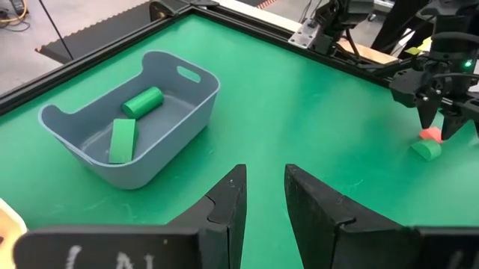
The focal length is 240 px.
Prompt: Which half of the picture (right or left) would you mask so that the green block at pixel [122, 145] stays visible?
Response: right

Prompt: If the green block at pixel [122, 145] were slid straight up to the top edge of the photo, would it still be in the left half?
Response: yes

